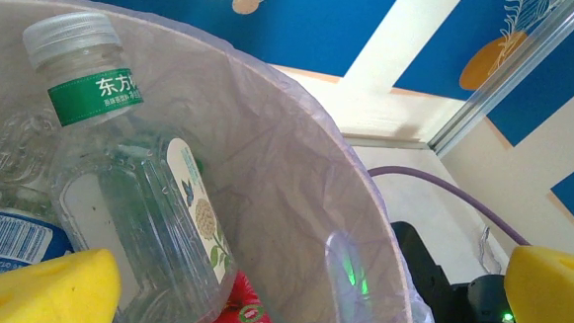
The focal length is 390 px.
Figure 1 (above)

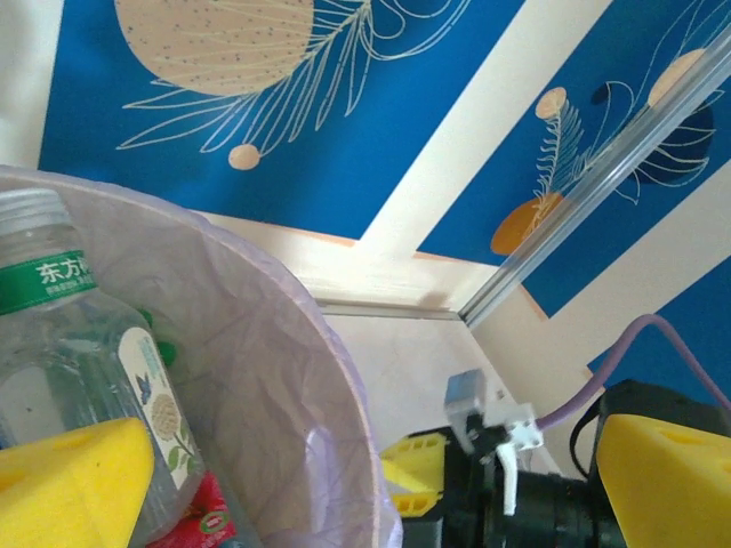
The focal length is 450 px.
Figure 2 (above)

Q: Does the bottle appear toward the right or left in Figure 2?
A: Left.
